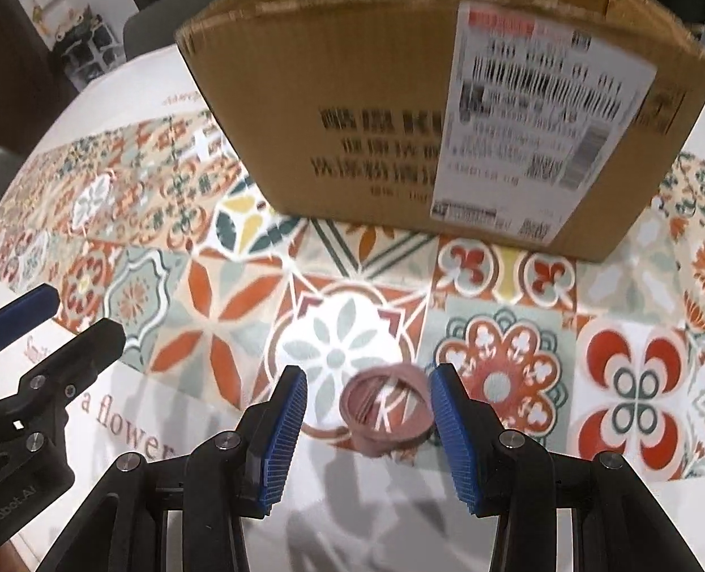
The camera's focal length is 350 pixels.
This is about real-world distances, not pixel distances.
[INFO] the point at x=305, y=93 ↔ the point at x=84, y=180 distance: 432 millimeters
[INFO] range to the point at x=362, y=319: 201 millimeters
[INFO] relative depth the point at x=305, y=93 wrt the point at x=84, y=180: -233 millimeters
